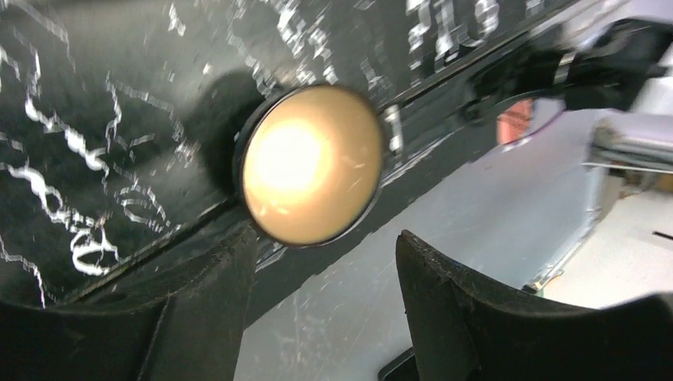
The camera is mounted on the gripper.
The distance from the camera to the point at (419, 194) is 0.42 metres.
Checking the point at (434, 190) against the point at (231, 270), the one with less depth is the point at (231, 270).
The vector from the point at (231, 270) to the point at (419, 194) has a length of 0.34 metres.
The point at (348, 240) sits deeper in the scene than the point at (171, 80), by 0.14 metres.
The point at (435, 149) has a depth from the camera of 0.41 metres.
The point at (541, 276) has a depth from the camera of 0.76 metres.
